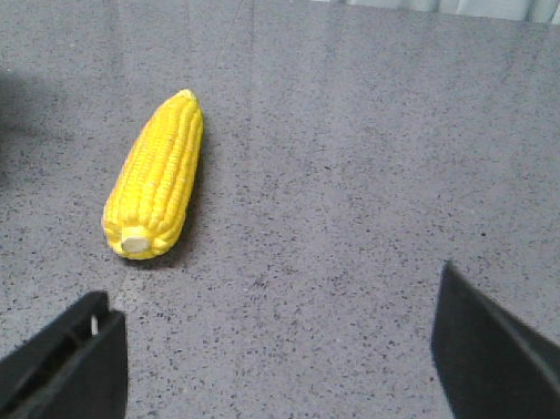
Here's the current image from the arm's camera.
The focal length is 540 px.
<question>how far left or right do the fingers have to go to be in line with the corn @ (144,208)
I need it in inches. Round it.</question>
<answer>For the corn @ (144,208): 3 in to the left.</answer>
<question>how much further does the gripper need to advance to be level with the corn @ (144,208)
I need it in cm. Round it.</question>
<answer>20 cm or so.</answer>
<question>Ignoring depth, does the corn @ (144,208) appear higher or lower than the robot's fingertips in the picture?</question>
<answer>The corn @ (144,208) is higher in the picture.</answer>
